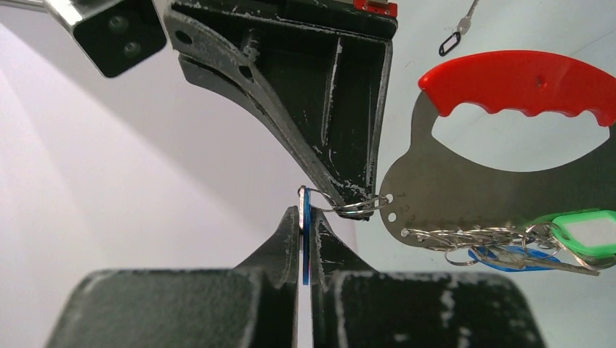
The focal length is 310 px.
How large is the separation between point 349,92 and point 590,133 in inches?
12.57

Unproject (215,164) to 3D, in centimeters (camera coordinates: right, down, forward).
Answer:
(-22.7, -2.4, 74.8)

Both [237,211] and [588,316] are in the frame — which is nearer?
[588,316]

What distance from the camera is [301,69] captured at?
14.2 centimetres

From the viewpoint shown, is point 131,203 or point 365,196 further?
point 131,203

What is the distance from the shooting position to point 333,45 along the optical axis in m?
0.141

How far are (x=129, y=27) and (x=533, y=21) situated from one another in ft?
1.437

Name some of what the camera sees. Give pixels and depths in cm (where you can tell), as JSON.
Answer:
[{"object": "blue-tagged key", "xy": [305, 240], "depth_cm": 10.5}, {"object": "small black oval tag", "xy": [447, 43], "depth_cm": 50.9}, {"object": "grey plate", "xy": [465, 188], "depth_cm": 14.8}, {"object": "green-tagged key", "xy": [585, 232]}, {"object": "small split ring", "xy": [354, 206]}]

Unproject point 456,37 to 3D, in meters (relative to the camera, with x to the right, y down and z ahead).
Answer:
(0.232, -0.217, 0.491)

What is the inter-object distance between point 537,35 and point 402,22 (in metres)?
0.310

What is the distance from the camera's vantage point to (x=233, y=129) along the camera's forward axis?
792 mm

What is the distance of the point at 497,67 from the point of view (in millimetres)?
137

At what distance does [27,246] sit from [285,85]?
707 mm

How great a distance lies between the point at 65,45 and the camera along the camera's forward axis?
2.390 ft

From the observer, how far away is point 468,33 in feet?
1.544

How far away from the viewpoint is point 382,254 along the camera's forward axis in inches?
26.78

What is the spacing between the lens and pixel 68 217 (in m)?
0.618

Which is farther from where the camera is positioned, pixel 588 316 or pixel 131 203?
pixel 131 203
